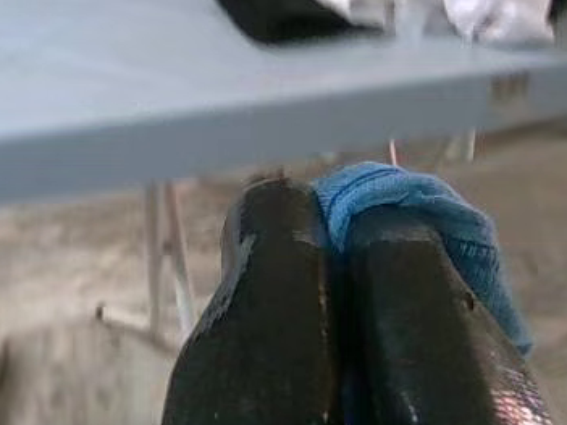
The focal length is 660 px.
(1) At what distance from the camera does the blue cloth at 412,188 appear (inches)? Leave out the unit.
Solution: 3.4
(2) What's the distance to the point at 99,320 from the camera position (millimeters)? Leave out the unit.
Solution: 1202
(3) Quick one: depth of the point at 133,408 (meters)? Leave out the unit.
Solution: 1.054
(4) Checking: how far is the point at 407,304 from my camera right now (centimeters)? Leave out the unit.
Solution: 6.6
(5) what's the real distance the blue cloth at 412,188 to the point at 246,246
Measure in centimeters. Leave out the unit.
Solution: 2.3
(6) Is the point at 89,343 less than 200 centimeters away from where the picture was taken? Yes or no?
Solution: yes
